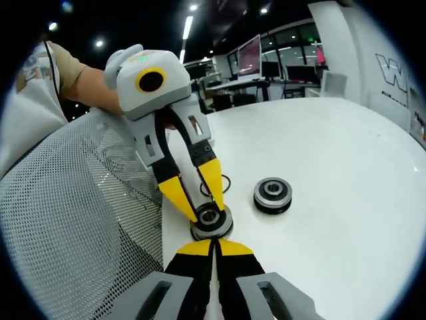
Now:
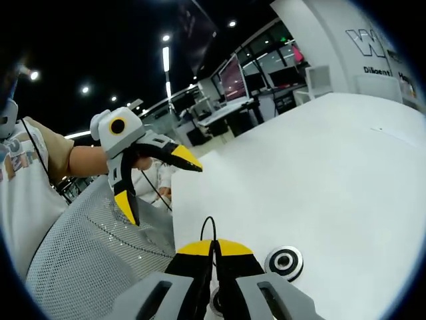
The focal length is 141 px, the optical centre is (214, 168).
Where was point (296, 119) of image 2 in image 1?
[301, 106]
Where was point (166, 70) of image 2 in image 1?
[184, 38]
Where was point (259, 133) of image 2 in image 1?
[264, 107]
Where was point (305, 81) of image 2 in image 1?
[319, 83]
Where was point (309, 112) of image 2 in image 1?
[317, 104]
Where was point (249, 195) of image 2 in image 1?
[245, 146]
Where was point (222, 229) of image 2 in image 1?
hidden
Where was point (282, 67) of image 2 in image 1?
[302, 64]
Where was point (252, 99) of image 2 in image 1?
[264, 78]
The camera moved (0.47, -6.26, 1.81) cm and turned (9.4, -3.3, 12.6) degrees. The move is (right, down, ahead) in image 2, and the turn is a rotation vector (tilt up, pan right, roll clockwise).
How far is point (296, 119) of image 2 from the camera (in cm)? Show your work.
In image 1: (301, 106)
Lens distortion: too large to triangulate
Depth ≈ 45.7 cm
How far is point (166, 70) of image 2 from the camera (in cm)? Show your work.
In image 1: (184, 38)
Lens distortion: too large to triangulate
Depth ≈ 251.5 cm
